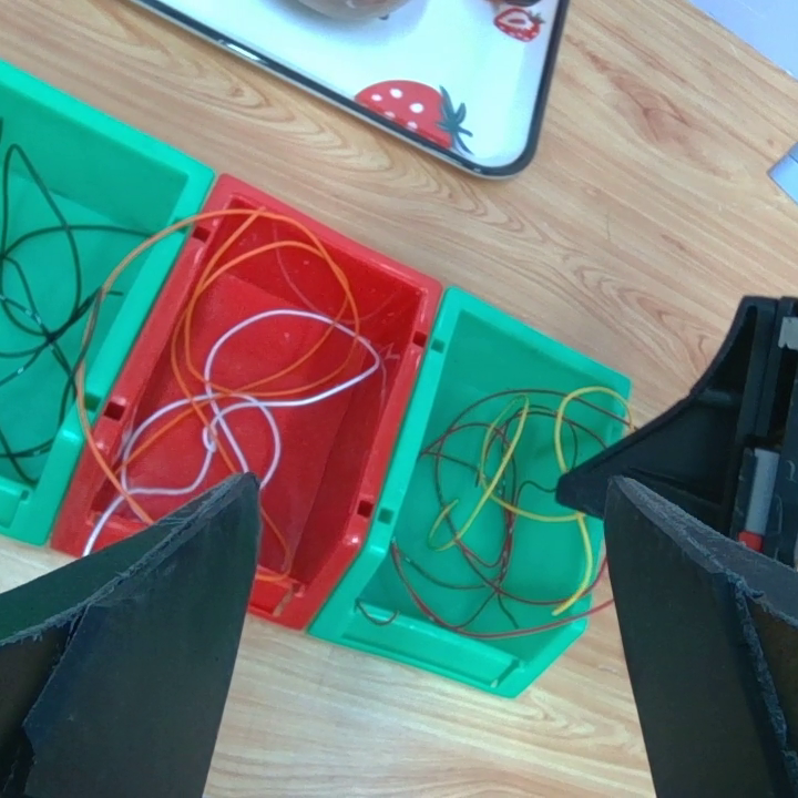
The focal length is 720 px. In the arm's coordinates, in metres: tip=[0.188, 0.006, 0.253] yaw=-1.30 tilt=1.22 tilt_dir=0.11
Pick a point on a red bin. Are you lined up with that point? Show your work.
Red bin: pixel (381, 416)
Going straight down, the gripper lands at: (236, 577)
Error right in the image ≈ 0.049 m
Error up in the image ≈ 0.071 m
Image right, in the arm's axes = (cos(yaw), sin(yaw)) = (cos(-1.30), sin(-1.30)) = (0.267, -0.964)
Image up, in the arm's axes = (-sin(yaw), cos(yaw)) = (0.964, 0.267)
Move = error right × image right + error up × image up = 0.049 × (0.267, -0.964) + 0.071 × (0.964, 0.267) = (0.082, -0.028) m
Goal = tip + move = (0.188, 0.006) + (0.082, -0.028) = (0.270, -0.022) m
Length of the move = √(0.082² + (-0.028)²) = 0.087 m
Lined up (within 0.02 m)? 0.087 ≥ 0.02, so no
